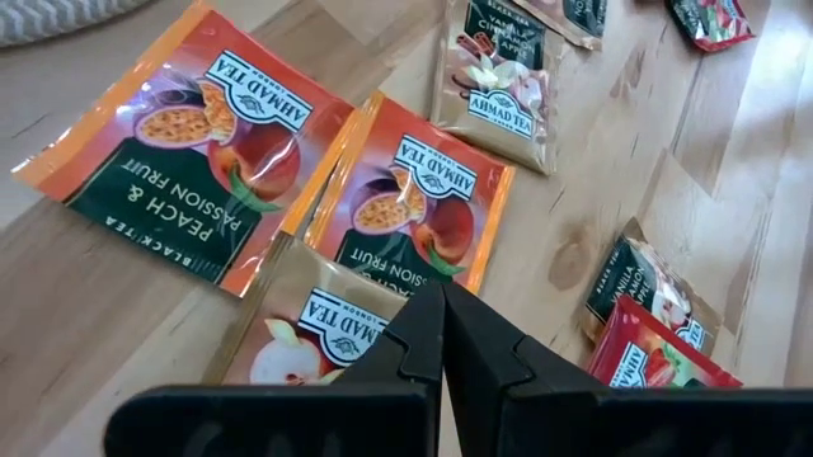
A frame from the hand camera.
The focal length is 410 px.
1. Does the left half of the photo contain more or less of the orange peach-and-passion-fruit tea sachet at <193, 163> than the right half?
More
2. If the red strawberry sachet at <644, 357> drifted to the left in the image and the orange peach-and-passion-fruit tea sachet at <193, 163> didn't move, would the two get closer horizontally?
Yes
3. Say someone nudges the red strawberry sachet at <644, 357> straight toward the middle of the picture. Would it slide left or right?
Left
